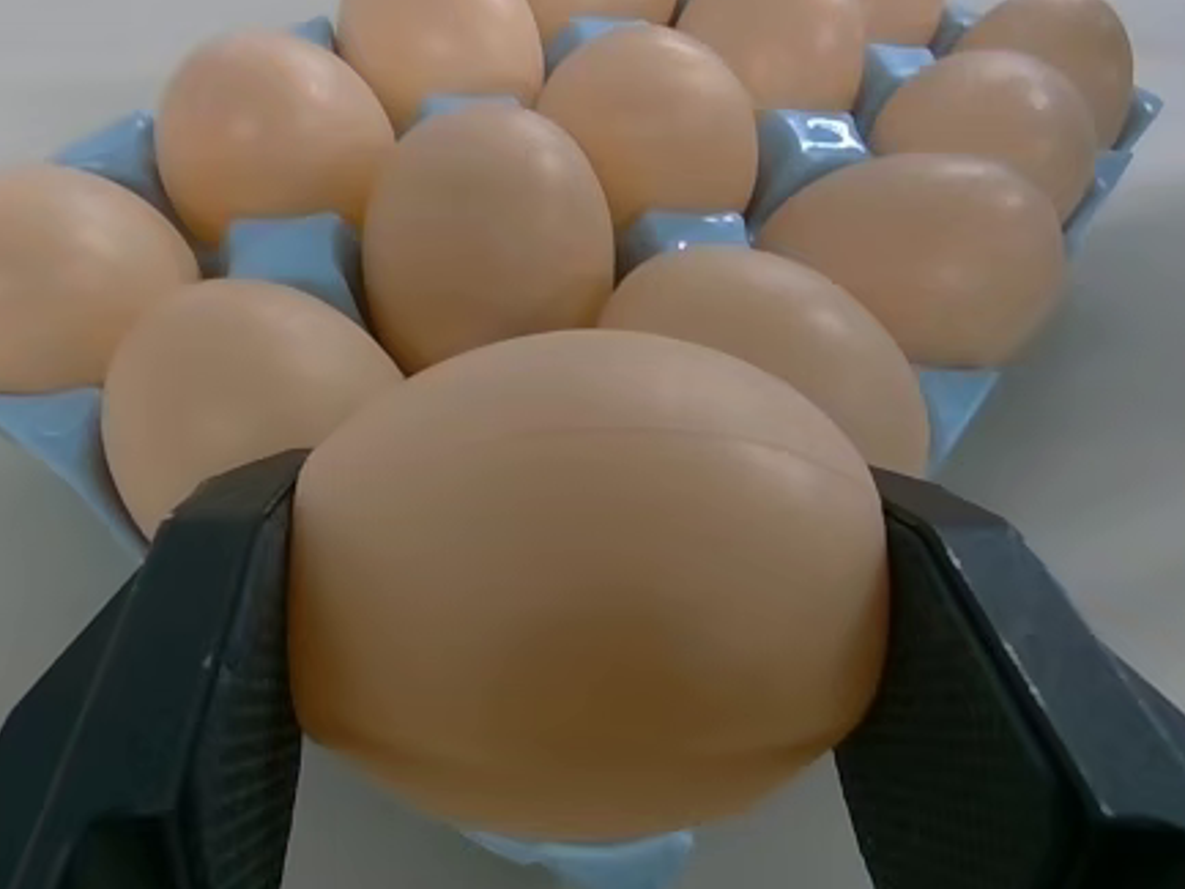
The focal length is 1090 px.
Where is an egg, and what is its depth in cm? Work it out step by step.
Pixel: (587, 573)
Edges: (288, 585), (885, 585)
Apparent size = 885 − 288 = 597 px
Real size ≈ 4.5 cm
Depth = focal length × real size ÷ apparent size = 1090 × 4.5 ÷ 597 = 8.2 cm
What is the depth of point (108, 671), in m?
0.066
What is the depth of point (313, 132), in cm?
17.6
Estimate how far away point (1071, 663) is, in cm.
6.6
